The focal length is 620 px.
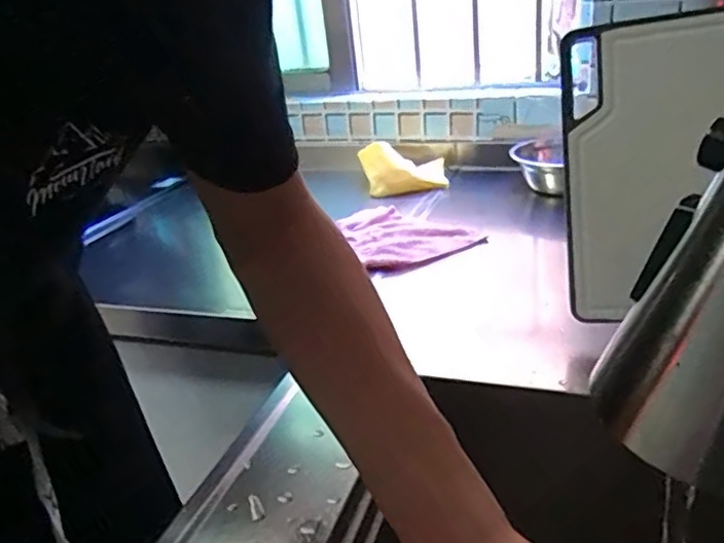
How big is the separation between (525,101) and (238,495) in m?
0.85

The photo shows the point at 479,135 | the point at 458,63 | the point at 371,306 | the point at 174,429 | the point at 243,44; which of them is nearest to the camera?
the point at 243,44

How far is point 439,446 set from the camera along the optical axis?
34.2 centimetres

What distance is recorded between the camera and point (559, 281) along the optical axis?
1.35 meters

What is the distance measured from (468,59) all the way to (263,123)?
3.267 feet

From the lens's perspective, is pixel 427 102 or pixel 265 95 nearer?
pixel 265 95

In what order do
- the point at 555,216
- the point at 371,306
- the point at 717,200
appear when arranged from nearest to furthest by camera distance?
1. the point at 717,200
2. the point at 371,306
3. the point at 555,216

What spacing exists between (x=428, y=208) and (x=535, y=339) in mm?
556

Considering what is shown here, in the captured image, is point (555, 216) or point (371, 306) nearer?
point (371, 306)

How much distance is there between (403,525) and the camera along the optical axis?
33.8 centimetres

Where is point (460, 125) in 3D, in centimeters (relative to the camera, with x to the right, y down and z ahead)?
(18.0, -26.6, 112.2)

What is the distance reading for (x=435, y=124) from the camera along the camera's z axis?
1.14 m

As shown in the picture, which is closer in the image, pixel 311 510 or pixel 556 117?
pixel 311 510

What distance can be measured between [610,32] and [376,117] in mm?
707

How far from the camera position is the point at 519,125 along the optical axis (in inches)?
42.06

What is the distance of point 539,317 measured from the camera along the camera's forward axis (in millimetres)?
1412

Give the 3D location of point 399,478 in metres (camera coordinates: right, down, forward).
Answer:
(0.021, 0.115, 0.343)

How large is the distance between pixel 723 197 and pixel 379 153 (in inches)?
36.89

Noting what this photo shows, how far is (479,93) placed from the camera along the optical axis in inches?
43.62

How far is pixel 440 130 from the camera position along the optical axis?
1.14 meters

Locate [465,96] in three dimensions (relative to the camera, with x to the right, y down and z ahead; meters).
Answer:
(0.187, -0.318, 1.110)

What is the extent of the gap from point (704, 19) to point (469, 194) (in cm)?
66.5

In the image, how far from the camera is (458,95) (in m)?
1.11
